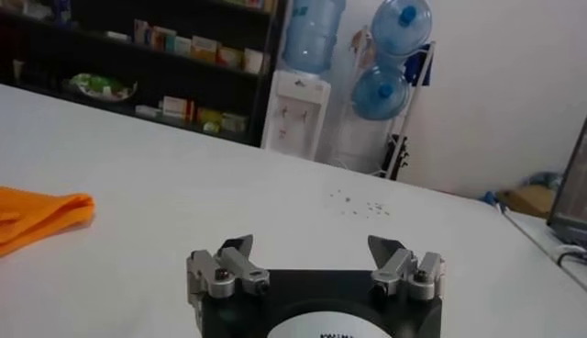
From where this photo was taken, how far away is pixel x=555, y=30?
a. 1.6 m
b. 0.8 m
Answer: a
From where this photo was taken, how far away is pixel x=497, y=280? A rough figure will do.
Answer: 0.4 m.
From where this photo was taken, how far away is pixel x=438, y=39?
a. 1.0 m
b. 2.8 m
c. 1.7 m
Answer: c
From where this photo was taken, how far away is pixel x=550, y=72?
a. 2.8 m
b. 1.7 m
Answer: b
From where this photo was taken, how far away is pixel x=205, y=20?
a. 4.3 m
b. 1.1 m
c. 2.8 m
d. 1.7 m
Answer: d
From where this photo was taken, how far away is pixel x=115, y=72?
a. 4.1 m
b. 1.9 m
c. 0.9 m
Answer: b
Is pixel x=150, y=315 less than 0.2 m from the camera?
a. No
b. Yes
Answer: a
